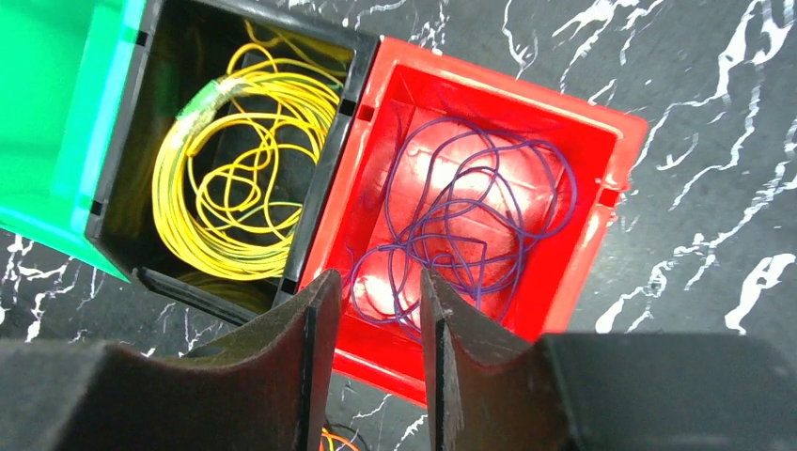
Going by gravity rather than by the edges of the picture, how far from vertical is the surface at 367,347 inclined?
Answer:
6°
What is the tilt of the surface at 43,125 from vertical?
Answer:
1°
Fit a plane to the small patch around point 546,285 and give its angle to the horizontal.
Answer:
84°
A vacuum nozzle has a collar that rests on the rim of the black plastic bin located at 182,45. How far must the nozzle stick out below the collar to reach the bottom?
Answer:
0.08 m
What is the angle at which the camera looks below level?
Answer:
80°
